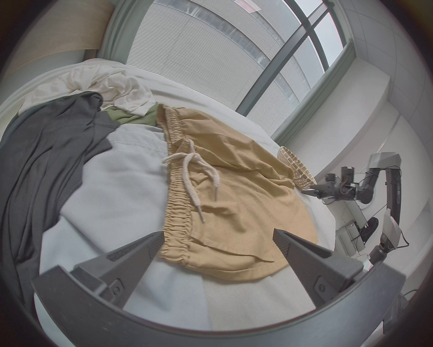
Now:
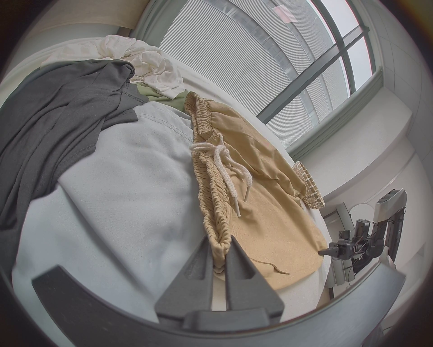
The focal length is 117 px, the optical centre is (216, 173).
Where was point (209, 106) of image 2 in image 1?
[179, 114]
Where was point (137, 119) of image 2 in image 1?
[111, 147]
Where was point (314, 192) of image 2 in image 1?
[303, 174]
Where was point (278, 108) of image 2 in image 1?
[256, 97]
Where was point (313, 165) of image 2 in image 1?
[301, 146]
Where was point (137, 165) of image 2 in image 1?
[118, 187]
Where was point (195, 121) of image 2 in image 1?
[167, 132]
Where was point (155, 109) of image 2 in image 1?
[126, 132]
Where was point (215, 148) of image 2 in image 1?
[185, 156]
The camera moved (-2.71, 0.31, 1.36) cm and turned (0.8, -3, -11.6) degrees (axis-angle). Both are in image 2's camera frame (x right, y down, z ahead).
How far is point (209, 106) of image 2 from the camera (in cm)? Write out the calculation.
Same point in image 1: (179, 114)
Lens distortion: too large to triangulate
Estimated depth ≈ 21.5 cm
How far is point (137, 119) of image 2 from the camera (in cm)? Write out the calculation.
Same point in image 1: (111, 147)
Lens distortion: too large to triangulate
Estimated depth ≈ 10.1 cm
